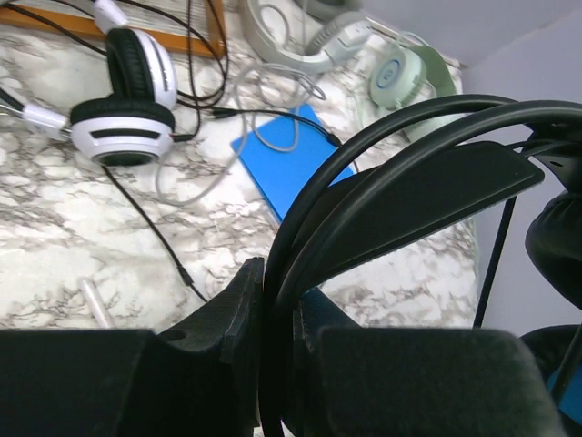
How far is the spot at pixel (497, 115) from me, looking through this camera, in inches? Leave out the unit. 3.9
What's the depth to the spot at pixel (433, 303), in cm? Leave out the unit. 67.7
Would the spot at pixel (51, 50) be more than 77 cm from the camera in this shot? nope
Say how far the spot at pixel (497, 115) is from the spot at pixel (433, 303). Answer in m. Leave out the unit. 0.641
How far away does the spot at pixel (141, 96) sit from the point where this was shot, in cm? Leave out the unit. 35.9
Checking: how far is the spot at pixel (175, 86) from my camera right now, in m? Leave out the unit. 0.388
